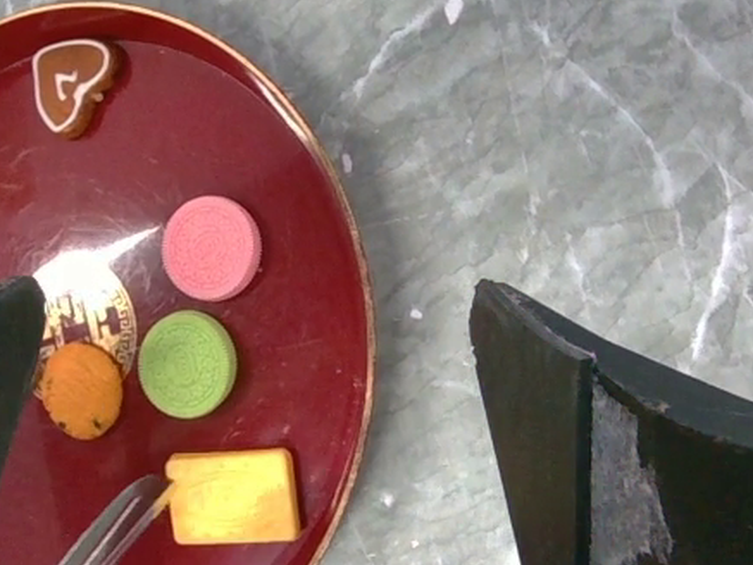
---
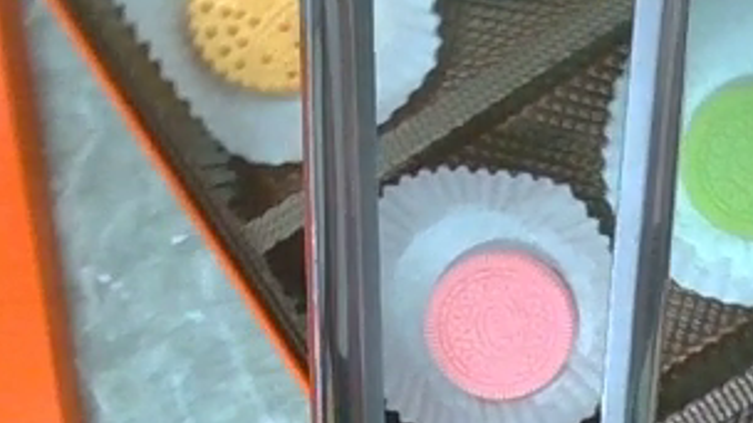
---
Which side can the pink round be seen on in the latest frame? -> right
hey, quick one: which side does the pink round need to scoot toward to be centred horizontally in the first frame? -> right
